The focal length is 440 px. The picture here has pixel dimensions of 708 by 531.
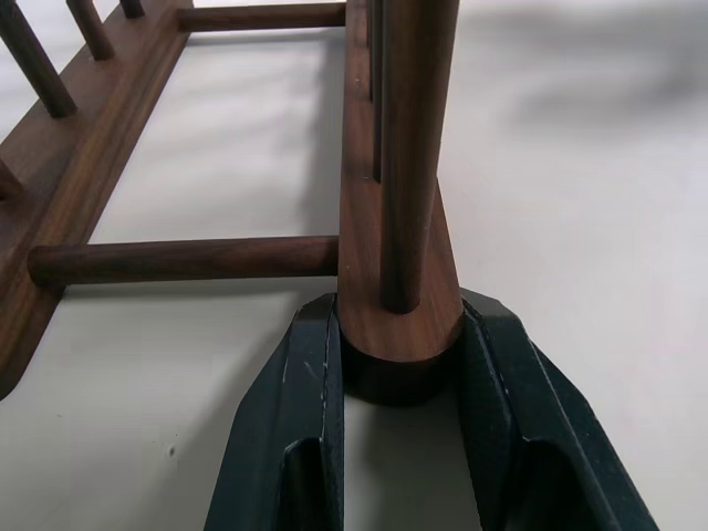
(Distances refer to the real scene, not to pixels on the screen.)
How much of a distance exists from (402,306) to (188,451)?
0.050 metres

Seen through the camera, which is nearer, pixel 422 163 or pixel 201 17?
pixel 422 163

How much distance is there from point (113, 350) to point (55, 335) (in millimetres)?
16

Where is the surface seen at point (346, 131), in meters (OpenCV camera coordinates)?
(-0.002, -0.037, 0.118)

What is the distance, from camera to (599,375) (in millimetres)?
93

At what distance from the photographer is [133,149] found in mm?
150

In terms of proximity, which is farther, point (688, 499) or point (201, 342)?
point (201, 342)

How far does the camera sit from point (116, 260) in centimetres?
10.0

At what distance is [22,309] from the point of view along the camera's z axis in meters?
0.100

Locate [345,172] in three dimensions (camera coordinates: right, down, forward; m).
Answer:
(-0.002, -0.023, 0.108)

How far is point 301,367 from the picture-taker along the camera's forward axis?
0.068 metres

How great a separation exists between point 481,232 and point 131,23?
6.49 inches

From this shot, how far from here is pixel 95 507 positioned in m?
0.079

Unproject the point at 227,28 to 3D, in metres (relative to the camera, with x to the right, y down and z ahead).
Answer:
(-0.056, -0.106, 0.192)

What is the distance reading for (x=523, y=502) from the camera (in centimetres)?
6.3

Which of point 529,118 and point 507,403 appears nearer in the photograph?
point 507,403

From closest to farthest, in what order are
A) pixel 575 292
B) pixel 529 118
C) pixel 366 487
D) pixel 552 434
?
pixel 552 434
pixel 366 487
pixel 575 292
pixel 529 118

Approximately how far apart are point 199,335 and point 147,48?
0.423 ft

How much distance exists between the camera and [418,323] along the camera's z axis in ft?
0.264

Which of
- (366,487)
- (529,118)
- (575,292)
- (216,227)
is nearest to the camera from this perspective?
(366,487)

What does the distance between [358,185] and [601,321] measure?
0.065 metres

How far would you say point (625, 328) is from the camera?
0.329 feet
